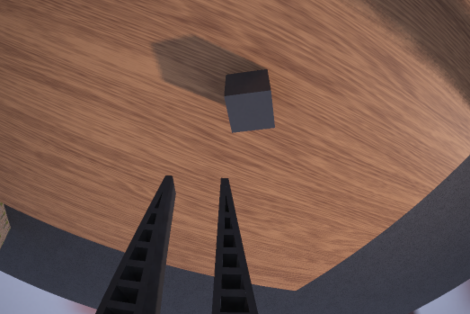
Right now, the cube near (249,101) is 0.101 m from the gripper tips.
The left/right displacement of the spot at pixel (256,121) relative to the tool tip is 0.034 m to the right.
